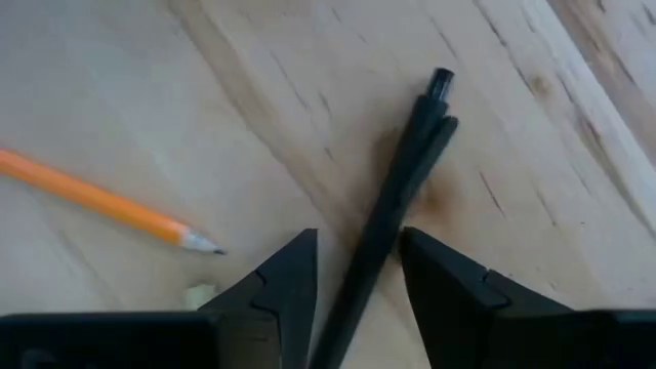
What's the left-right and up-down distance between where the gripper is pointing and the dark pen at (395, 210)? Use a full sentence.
For the TCP to aim directly at the dark pen at (395, 210), the required in-plane correction is 0.8 centimetres to the right and 1.3 centimetres up.

